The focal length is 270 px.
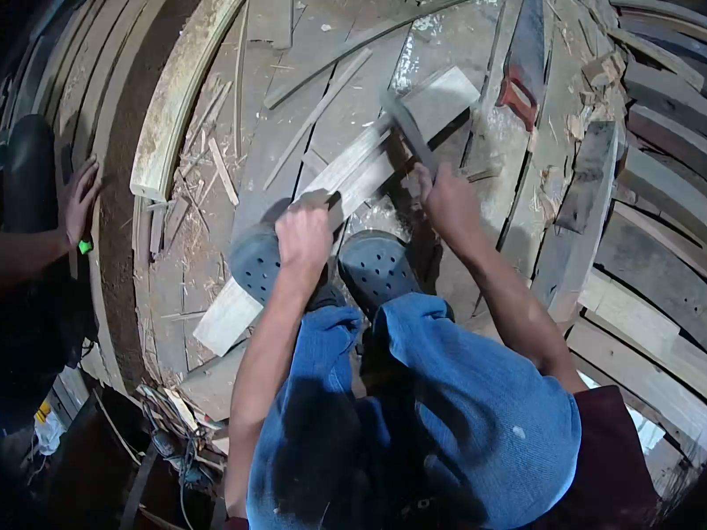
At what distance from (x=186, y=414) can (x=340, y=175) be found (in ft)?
2.624

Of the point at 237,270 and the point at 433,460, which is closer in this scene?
the point at 433,460

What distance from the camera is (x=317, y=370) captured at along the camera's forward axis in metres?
0.272

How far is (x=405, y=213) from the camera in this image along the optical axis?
0.495m

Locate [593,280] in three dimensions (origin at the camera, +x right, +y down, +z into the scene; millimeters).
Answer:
(634, 45, 512)

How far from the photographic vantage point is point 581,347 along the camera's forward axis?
0.531 metres

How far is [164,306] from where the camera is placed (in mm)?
538

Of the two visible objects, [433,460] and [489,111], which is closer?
[433,460]

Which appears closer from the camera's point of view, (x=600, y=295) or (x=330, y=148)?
(x=330, y=148)

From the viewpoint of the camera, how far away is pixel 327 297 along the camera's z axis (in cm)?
44.7

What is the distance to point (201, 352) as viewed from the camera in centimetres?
57.3

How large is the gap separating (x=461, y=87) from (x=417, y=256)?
334 mm

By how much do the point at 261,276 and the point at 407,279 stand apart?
0.248m

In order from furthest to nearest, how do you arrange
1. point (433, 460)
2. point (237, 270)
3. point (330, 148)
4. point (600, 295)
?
1. point (600, 295)
2. point (330, 148)
3. point (237, 270)
4. point (433, 460)

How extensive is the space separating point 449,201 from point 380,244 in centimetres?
16.3

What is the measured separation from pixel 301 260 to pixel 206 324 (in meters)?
0.315

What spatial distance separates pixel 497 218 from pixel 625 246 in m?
0.408

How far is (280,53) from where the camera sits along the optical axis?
0.377m

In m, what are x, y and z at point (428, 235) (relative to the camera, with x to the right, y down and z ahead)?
(0.144, -0.058, 0.512)

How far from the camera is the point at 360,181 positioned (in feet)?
1.392

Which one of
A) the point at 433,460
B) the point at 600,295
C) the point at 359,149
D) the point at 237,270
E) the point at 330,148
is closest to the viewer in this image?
the point at 433,460

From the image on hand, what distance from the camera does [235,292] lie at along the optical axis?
18.95 inches

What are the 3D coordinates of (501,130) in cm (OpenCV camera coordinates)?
(29.5, -27.6, 44.1)
